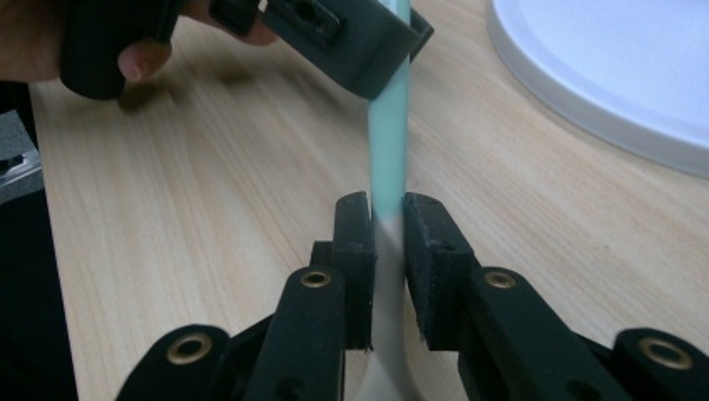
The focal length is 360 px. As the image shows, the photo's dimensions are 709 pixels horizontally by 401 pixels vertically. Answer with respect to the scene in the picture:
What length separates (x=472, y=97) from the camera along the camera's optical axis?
159mm

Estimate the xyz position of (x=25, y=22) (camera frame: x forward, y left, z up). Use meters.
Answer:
(0.144, 0.130, 0.071)

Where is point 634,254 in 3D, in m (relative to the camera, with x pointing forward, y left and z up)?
(0.114, -0.089, -0.017)

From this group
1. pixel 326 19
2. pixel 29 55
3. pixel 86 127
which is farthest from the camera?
pixel 86 127

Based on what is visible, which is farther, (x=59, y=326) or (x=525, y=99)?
(x=59, y=326)

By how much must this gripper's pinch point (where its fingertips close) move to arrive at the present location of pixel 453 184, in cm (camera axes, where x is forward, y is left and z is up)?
(2.4, -2.9, 1.2)

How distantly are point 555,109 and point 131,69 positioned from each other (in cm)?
18.1

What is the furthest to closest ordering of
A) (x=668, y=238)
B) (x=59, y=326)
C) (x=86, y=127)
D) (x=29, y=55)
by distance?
(x=59, y=326)
(x=86, y=127)
(x=29, y=55)
(x=668, y=238)

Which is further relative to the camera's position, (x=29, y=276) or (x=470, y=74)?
(x=29, y=276)

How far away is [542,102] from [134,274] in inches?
6.90

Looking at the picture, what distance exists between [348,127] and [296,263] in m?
0.065

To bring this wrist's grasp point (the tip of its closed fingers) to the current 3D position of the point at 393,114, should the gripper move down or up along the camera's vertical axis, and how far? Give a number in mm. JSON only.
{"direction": "up", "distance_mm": 28}

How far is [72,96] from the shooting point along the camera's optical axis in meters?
0.197

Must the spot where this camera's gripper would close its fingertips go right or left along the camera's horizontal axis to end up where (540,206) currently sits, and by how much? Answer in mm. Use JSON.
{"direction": "right", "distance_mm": 57}

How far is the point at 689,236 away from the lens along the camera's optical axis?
0.378ft

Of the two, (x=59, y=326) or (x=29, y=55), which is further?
(x=59, y=326)

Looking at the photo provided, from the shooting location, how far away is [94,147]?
17.2 centimetres

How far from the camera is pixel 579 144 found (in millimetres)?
139

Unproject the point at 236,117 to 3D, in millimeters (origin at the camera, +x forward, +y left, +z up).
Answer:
(171, 55, 39)

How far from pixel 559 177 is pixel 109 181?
0.606ft

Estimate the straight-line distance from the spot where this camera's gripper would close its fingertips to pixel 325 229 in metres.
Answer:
0.028

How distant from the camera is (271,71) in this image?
0.612 ft

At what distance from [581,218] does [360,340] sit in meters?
0.093

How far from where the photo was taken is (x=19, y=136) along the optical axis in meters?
1.223

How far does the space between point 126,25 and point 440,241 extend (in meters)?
0.157

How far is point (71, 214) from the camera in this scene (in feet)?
0.497

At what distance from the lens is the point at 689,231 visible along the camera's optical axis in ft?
0.381
